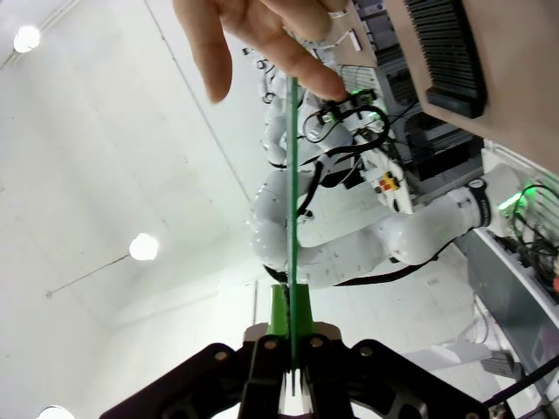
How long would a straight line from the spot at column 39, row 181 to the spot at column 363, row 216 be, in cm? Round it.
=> About 549 centimetres, straight-line.
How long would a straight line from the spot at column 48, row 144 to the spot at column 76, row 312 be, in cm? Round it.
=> About 302 centimetres, straight-line.
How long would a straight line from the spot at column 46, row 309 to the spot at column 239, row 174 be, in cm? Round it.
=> About 400 centimetres, straight-line.
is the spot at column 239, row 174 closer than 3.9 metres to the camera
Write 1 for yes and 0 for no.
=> 0
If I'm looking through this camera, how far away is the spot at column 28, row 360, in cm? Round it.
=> Somewhere near 301 centimetres.
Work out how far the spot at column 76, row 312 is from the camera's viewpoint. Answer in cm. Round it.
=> About 425 centimetres.
